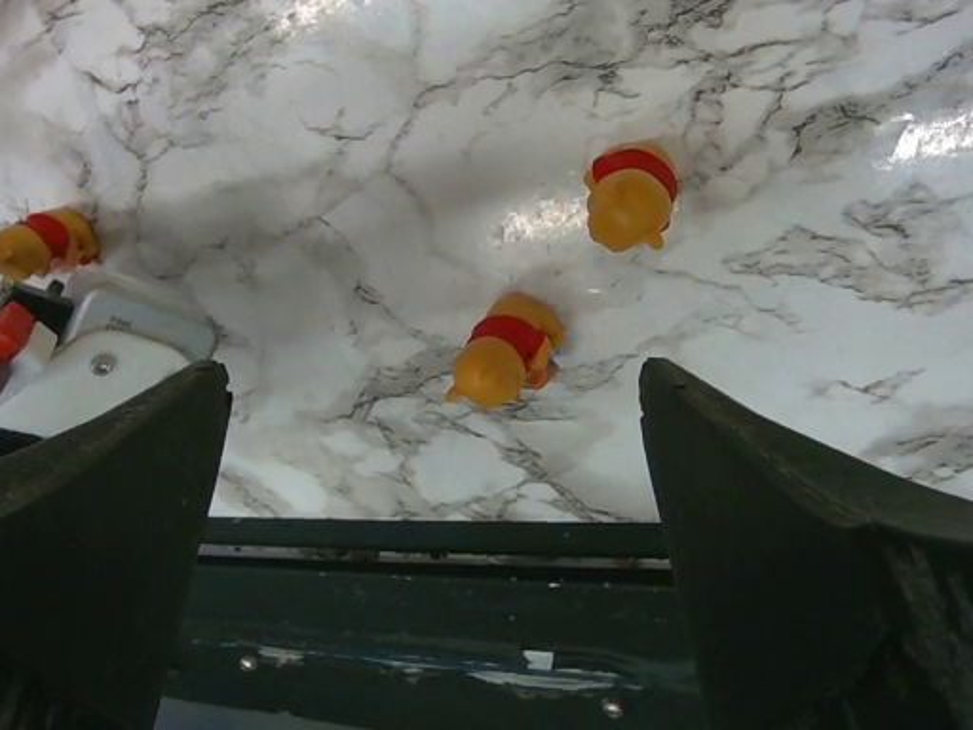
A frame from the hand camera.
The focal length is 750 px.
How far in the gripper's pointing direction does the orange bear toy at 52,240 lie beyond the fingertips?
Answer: 15.7 cm
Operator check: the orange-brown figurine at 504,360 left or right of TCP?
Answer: right
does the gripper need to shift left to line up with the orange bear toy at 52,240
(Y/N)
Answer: Y
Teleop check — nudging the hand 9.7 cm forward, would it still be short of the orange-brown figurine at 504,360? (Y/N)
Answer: N
